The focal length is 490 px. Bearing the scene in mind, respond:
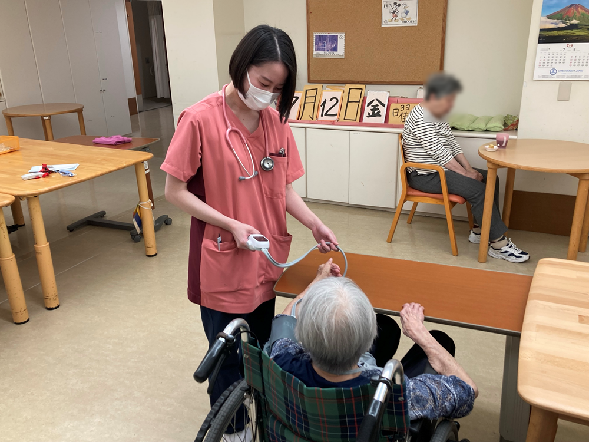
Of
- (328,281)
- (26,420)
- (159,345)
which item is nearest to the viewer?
(328,281)

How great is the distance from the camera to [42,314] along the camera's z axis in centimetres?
283

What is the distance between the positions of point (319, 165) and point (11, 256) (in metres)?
2.57

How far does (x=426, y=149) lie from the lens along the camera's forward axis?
3078 mm

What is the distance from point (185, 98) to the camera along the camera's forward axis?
16.0 feet

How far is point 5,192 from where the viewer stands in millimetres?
2664

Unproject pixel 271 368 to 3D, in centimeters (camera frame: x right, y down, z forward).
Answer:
(-6, 35, 117)

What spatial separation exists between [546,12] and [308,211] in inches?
102

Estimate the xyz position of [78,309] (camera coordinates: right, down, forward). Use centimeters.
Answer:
(-127, 52, 288)

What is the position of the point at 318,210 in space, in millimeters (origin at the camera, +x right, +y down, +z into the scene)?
(214, -98, 4414)

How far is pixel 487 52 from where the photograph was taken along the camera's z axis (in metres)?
3.96

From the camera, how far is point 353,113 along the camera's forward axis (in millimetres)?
4332

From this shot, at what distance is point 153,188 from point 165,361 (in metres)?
3.01

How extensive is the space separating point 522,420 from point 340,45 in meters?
3.61

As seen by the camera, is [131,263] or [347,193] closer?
[131,263]

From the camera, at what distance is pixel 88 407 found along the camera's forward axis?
2.10 meters

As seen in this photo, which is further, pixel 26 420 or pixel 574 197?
pixel 574 197

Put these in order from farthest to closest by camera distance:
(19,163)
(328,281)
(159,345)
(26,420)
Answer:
1. (19,163)
2. (159,345)
3. (26,420)
4. (328,281)

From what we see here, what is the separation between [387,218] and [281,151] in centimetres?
269

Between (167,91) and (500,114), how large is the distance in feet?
30.1

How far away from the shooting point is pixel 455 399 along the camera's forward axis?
1.21 meters

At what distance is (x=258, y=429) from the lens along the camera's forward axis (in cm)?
137

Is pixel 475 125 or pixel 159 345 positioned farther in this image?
pixel 475 125
